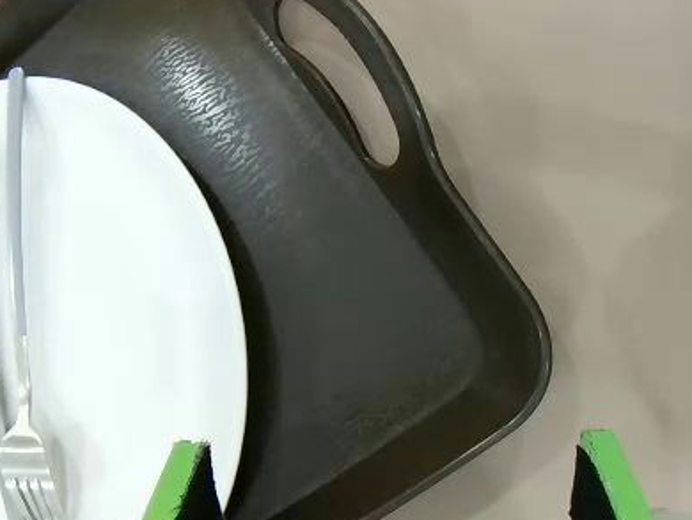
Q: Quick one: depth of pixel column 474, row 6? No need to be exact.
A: Roughly 25 cm from the viewpoint.
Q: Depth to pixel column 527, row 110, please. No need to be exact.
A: About 24 cm from the camera.
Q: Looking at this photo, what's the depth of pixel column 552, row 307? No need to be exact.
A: About 23 cm.
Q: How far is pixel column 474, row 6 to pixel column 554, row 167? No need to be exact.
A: Close to 8 cm.
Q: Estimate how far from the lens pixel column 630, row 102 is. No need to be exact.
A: 24 cm, roughly.
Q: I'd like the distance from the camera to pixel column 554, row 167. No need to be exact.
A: The camera is 24 cm from pixel column 554, row 167.
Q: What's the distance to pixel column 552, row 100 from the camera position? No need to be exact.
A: That's 24 cm.
